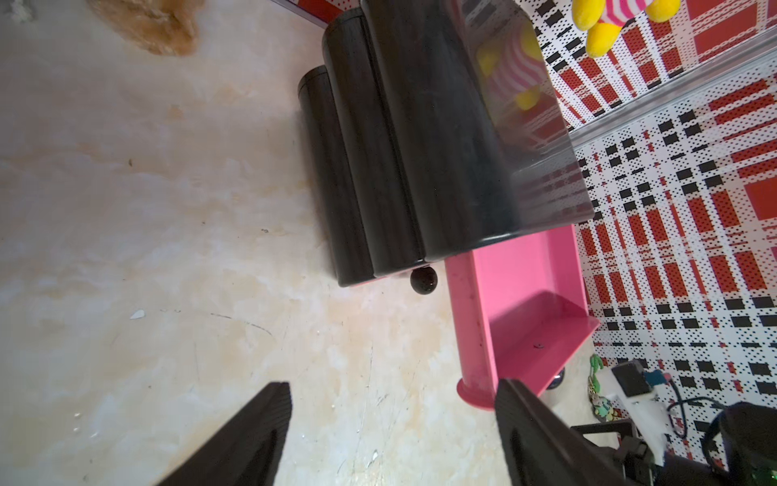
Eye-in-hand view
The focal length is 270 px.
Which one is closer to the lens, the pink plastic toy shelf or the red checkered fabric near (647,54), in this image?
the pink plastic toy shelf
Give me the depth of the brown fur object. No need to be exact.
21 centimeters
